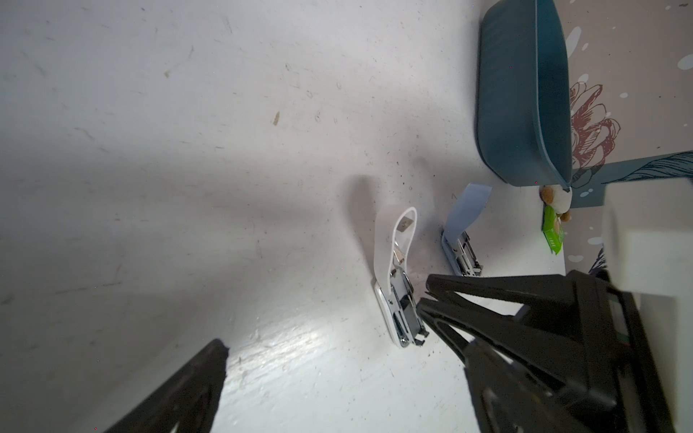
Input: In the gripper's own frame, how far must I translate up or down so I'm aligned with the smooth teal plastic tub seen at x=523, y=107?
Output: 6.4 centimetres up
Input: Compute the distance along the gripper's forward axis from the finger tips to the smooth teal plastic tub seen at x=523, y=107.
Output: 20.9 centimetres
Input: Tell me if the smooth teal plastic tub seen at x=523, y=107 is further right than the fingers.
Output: Yes
